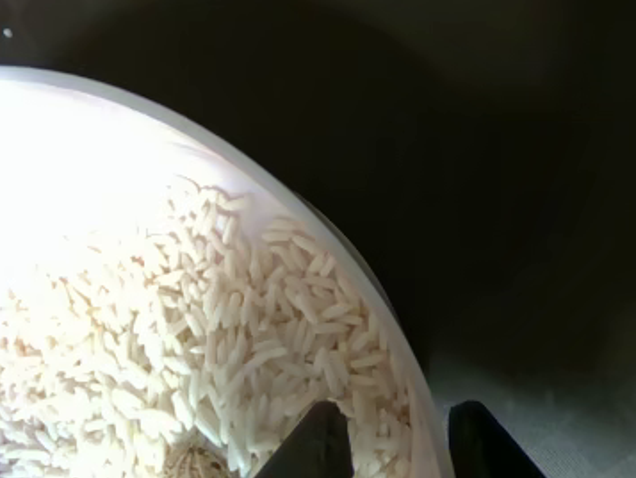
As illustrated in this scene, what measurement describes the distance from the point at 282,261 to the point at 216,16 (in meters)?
0.050

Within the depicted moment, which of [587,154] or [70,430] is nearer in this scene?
[587,154]

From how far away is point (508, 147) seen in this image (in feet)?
0.342

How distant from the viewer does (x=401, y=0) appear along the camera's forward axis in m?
0.106

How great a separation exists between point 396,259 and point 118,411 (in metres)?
0.063

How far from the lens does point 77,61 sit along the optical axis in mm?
126

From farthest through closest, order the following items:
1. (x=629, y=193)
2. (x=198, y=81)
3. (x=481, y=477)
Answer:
(x=198, y=81)
(x=629, y=193)
(x=481, y=477)

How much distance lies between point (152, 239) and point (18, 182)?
1.03 inches

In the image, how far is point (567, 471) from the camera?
109 millimetres

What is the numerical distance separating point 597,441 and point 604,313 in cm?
2.6

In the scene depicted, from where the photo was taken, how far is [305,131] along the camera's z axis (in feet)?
0.375

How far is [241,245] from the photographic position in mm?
113

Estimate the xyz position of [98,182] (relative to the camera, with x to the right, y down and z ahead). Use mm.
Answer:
(-41, -11, 115)

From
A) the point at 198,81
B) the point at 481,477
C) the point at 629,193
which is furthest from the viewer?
the point at 198,81

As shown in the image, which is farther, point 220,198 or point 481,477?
point 220,198

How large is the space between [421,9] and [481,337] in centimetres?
6.3

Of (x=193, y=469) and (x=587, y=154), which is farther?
(x=193, y=469)

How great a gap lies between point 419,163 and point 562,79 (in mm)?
30

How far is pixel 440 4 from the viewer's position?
10.4cm

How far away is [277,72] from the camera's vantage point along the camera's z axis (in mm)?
114

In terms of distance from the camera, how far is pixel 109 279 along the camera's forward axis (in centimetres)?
12.1

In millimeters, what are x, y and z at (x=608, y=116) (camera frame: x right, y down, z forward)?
(53, -22, 98)

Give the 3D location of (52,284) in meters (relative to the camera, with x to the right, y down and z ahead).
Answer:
(-0.053, 0.009, 0.124)
